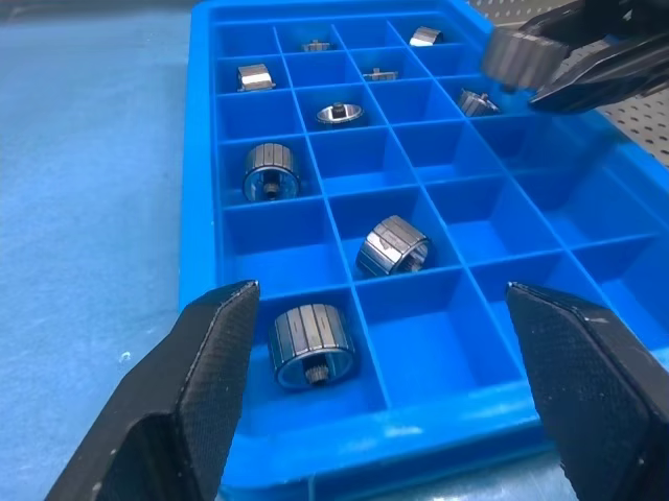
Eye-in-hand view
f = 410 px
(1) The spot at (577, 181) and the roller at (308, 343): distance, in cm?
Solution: Around 19.4 cm.
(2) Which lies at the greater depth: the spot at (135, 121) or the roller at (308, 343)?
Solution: The spot at (135, 121).
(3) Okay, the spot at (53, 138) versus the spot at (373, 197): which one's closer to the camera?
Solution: The spot at (373, 197).
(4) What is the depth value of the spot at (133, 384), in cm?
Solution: Around 6.4 cm.
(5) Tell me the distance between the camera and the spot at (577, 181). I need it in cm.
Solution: Around 24.0 cm.
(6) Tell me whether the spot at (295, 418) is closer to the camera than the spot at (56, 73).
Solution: Yes.
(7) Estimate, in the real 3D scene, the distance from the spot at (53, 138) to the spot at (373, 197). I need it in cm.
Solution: Around 25.9 cm.
